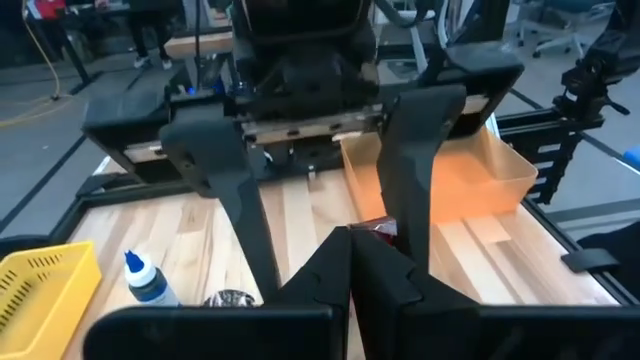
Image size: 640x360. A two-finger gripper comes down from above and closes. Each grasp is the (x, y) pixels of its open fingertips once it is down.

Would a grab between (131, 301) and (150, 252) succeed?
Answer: Yes

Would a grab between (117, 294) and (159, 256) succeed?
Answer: Yes

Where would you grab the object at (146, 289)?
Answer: [[120, 301], [166, 254]]

